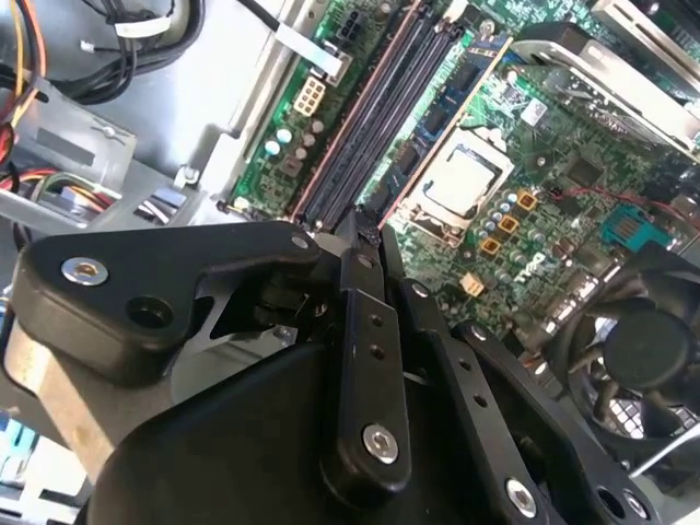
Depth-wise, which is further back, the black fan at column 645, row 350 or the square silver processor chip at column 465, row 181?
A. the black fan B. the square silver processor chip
B
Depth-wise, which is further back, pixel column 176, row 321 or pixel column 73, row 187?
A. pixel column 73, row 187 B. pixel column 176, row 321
A
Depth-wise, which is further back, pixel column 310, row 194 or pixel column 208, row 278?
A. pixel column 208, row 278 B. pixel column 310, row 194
B
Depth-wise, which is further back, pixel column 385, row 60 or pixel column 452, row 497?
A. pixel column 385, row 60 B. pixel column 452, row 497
A
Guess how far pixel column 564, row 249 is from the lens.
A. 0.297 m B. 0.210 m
A
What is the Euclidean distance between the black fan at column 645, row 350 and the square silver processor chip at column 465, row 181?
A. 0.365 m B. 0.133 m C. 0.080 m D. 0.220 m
B
